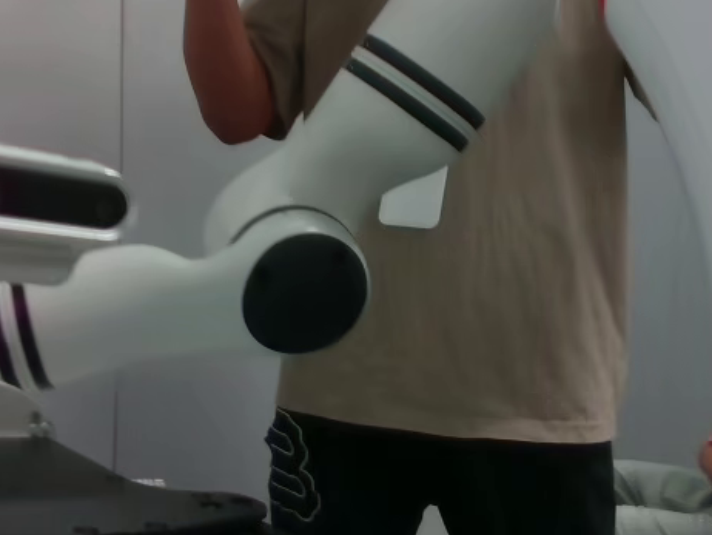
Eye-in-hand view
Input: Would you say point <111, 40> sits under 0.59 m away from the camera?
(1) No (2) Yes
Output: 1
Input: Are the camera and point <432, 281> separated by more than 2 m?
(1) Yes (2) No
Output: 2
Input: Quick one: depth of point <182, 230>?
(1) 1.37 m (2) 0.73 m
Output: 1
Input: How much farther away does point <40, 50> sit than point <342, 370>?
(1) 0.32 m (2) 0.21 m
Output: 1
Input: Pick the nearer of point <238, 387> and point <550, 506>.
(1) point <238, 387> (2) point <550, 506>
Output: 2
